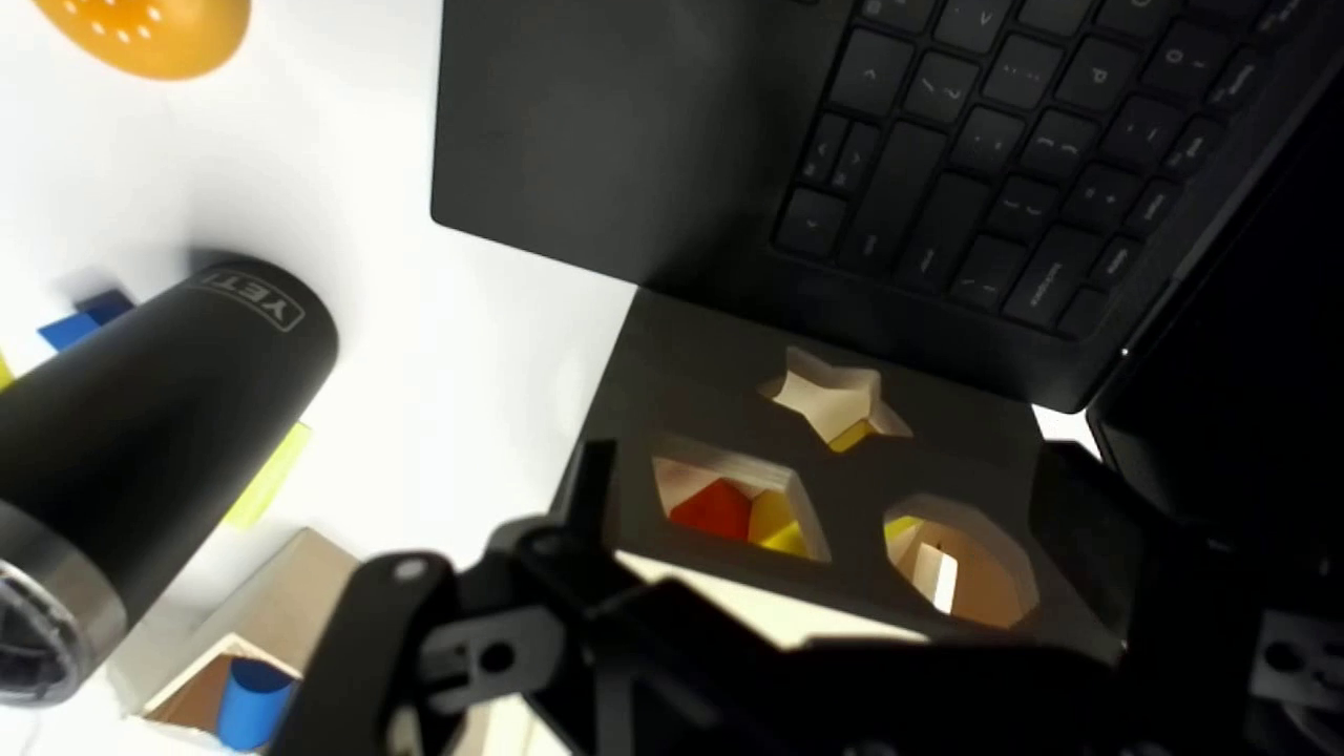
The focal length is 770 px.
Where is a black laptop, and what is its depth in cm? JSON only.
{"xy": [936, 180], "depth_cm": 21.3}
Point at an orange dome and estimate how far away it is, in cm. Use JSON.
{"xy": [161, 38], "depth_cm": 22.1}
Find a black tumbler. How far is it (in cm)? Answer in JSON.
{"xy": [147, 421], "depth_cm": 21.0}
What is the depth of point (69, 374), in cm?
21.1
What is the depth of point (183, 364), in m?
0.226
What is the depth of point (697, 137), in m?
0.218
